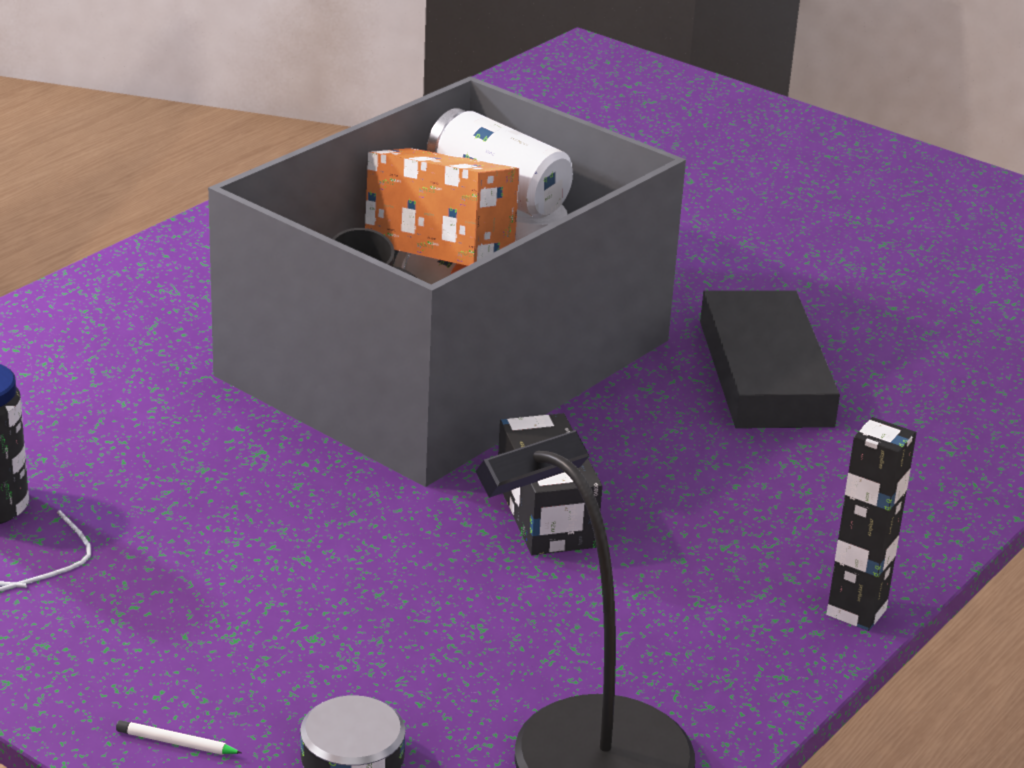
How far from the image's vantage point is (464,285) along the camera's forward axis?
205.8 centimetres

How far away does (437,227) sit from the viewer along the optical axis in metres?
2.275

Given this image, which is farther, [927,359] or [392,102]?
[392,102]

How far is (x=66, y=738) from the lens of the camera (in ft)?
5.891

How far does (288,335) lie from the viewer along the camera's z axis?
7.169 ft

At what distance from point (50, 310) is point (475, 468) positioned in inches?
21.56

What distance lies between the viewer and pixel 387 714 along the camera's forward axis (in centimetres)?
178.7

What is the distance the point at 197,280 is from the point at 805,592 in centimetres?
83.3

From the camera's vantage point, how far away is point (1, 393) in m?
1.982

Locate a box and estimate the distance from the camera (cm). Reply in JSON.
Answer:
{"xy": [870, 522], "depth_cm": 191.7}

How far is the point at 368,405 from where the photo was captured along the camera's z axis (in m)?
2.145

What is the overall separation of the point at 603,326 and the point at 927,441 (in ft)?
1.166

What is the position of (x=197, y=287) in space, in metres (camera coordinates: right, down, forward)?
(-0.354, -0.109, 2.454)

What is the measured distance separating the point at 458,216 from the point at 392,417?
9.80 inches

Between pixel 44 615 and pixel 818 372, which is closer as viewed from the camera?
pixel 44 615

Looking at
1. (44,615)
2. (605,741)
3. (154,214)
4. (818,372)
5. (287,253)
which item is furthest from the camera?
(154,214)

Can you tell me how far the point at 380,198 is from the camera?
232.3 centimetres

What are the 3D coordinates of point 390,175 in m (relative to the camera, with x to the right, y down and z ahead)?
(-0.129, -0.221, 2.309)
